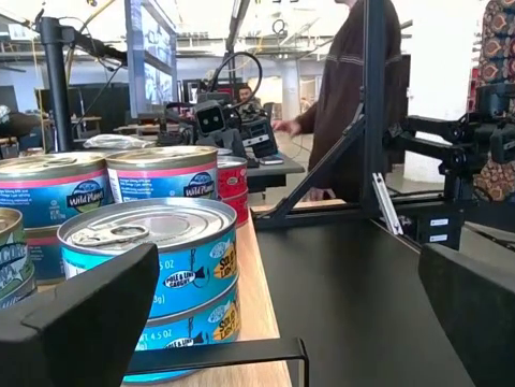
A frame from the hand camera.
How far left or right of the fingertips is the blue-labelled tin at pixel (x=184, y=224), in inches?
left: 1.9 inches
Along the approach direction, how far must the gripper still advance to reach the blue-labelled tin at pixel (x=184, y=224), in inches?
2.5 inches
